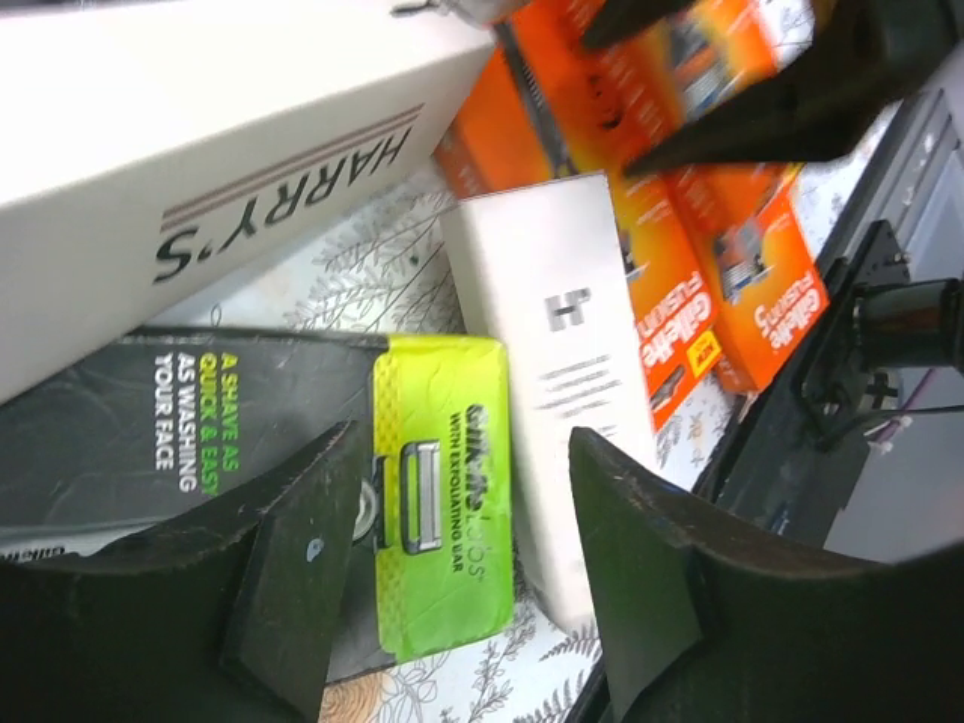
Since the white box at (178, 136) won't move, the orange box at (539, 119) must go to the left in the image to meet it.
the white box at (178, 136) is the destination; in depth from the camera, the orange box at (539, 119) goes closer
